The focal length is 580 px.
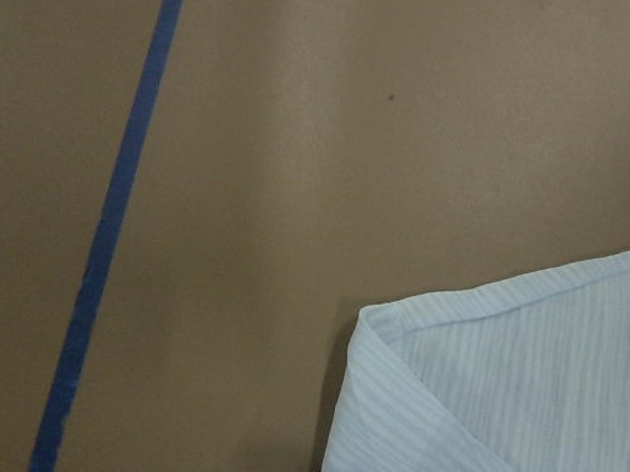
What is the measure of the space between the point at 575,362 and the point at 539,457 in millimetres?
50

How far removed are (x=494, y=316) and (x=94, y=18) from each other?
0.804 feet

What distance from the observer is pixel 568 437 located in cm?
26.5

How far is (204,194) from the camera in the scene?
277 mm

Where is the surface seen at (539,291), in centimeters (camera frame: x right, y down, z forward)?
(11.2, 2.8, 28.5)

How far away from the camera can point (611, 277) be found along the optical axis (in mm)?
293

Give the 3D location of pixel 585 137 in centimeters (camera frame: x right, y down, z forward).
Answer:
(14.9, -5.4, 31.7)

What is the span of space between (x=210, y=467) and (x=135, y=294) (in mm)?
81

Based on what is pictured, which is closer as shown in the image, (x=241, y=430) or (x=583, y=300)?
(x=241, y=430)

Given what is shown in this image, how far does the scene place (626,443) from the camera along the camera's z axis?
0.877 ft

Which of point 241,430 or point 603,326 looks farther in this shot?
point 603,326

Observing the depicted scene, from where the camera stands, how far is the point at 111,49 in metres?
0.29

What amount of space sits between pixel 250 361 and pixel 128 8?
186 millimetres

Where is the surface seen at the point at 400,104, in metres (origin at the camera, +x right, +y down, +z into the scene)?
(0.045, -0.069, 0.306)

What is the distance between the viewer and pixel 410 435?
25.3 centimetres

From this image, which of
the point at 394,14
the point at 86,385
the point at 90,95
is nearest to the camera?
the point at 86,385

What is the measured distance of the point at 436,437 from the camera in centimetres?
25.6

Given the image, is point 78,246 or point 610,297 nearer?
point 78,246

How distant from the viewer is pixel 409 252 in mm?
282

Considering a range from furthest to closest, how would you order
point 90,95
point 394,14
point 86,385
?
point 394,14 → point 90,95 → point 86,385

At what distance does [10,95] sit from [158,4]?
8.4cm

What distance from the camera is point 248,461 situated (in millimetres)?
244
